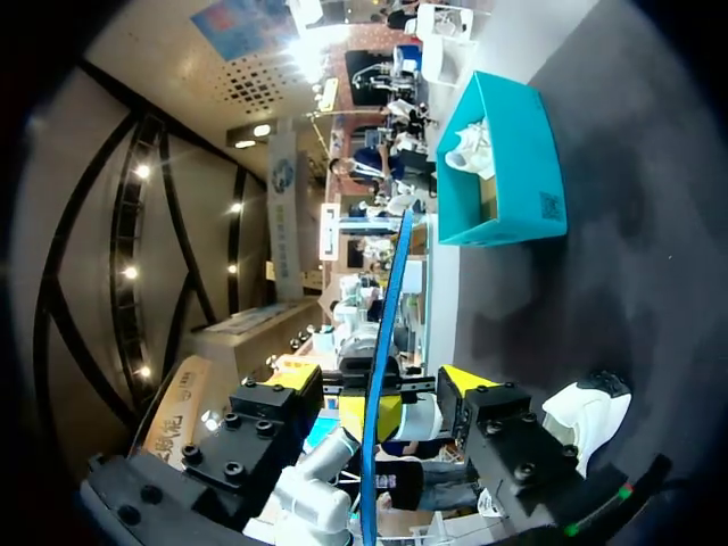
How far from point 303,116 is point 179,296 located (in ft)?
17.970

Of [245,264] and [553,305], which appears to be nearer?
[553,305]

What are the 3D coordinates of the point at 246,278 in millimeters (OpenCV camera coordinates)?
(-4035, -46, 6413)

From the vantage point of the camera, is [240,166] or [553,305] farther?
[240,166]

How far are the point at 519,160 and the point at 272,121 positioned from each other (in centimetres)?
700.7

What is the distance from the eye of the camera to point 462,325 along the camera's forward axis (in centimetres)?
83.6

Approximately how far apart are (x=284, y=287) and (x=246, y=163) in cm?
399.1

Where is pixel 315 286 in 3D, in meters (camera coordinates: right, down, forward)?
(-2.007, 0.200, 7.247)

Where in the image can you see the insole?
[390,308]

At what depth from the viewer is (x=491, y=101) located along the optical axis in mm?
280

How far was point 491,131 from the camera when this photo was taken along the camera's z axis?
28.3 cm

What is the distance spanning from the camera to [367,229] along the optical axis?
9.136 ft

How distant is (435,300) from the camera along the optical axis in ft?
4.413

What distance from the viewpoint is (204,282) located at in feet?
15.876

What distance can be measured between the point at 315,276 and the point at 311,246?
0.956m

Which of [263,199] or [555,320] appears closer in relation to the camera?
[555,320]

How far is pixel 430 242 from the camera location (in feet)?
4.457

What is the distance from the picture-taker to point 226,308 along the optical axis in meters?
5.569

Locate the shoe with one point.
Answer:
(585, 411)
